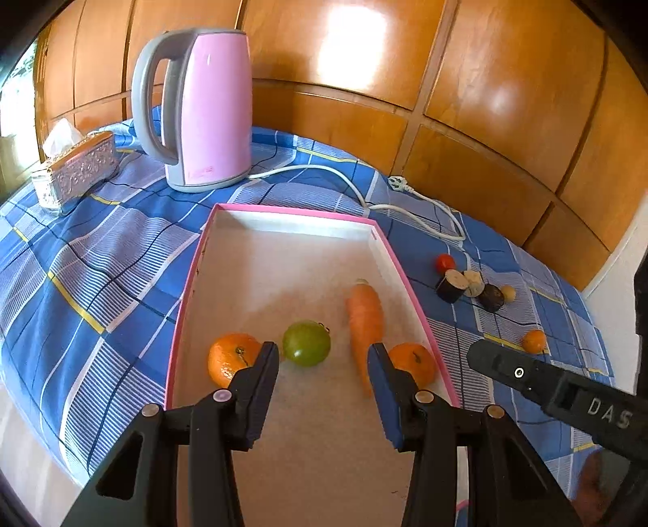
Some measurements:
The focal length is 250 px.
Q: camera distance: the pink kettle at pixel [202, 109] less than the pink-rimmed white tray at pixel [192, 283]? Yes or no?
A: no
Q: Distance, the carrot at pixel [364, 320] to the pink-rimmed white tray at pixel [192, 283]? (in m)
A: It's about 0.136 m.
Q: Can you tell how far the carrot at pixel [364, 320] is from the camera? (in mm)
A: The depth is 189 mm.
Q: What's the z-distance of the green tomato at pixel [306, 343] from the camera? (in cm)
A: About 15.6 cm from the camera.
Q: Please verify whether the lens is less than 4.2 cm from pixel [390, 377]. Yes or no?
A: no
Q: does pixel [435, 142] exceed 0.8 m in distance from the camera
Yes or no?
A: no
